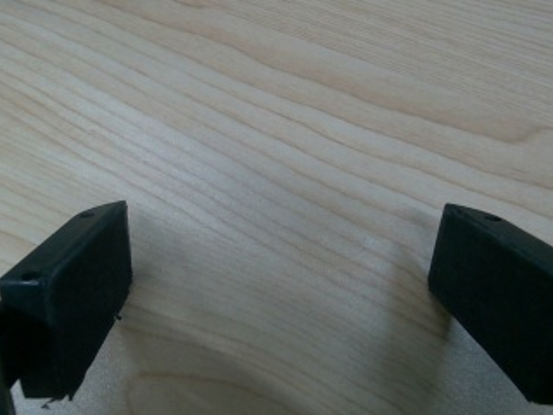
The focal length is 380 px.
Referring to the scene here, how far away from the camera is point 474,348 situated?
99mm

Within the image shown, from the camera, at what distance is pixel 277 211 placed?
113mm

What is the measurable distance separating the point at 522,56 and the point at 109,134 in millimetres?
155

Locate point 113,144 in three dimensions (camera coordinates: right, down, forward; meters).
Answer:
(-0.054, -0.021, 0.120)

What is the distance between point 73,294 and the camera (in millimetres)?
63

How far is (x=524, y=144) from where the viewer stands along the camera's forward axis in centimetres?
13.0

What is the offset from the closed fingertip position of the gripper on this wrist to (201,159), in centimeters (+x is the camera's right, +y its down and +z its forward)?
(-2.3, -2.2, 0.6)

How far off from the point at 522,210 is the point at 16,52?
0.608 ft

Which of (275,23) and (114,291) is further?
(275,23)

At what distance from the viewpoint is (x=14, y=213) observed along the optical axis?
106mm

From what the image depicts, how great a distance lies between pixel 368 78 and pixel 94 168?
3.97 inches

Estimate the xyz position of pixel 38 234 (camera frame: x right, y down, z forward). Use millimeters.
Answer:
(-70, 8, 104)

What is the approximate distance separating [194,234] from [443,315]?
0.071m

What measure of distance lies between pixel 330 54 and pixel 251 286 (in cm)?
9.4

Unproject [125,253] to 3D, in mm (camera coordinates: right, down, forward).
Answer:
(-35, 11, 85)

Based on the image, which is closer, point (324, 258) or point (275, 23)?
point (324, 258)

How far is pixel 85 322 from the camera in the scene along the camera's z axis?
0.220 feet

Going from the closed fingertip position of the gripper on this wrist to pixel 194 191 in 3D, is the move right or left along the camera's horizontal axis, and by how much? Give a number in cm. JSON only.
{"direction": "left", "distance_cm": 2.4}

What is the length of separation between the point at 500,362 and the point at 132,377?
80 millimetres

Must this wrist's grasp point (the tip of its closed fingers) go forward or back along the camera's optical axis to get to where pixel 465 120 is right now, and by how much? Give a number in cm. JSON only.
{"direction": "forward", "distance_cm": 2.1}

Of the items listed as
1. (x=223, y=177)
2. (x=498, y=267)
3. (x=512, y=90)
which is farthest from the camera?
(x=512, y=90)

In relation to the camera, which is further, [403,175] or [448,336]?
[403,175]

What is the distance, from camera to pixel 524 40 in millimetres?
154

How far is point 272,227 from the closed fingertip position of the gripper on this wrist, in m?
0.003

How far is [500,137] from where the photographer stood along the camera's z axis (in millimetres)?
131

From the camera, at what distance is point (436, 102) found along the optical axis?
0.136 meters

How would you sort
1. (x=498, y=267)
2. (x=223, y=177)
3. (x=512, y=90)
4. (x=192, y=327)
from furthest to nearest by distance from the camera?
1. (x=512, y=90)
2. (x=223, y=177)
3. (x=192, y=327)
4. (x=498, y=267)
